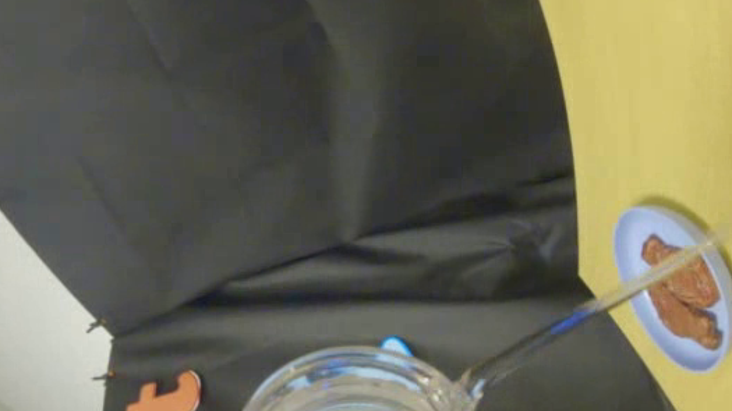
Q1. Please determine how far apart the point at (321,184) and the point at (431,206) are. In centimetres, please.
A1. 27.9 centimetres.

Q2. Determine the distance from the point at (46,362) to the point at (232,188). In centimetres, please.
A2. 162.4 centimetres.

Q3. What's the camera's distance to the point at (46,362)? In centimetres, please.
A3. 174.0 centimetres.

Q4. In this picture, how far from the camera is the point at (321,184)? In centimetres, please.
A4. 113.3 centimetres.

